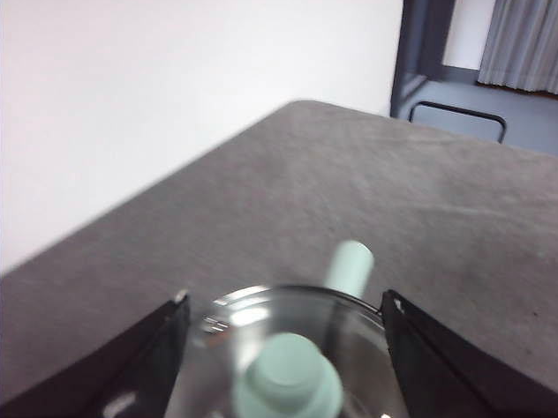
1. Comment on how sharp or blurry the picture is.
The image is rather soft, with noticeable blur on the nearest objects and on the left side.
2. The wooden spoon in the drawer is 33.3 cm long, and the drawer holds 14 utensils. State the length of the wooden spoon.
The wooden spoon is 33.3 cm long.
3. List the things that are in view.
In view are a round lid with a mint-green knob, a mint-green cylindrical piece, a dark grey surface, two black gripper fingers, a white wall, a dark curved metal bar and a pale curtain.
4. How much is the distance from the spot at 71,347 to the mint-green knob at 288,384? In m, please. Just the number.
0.319
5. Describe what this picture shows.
A shiny round lid with a mint-green knob sits on a dark grey surface between two black gripper fingers, with a mint-green cylindrical piece behind it and a white wall in the background.
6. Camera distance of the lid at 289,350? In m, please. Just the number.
0.183
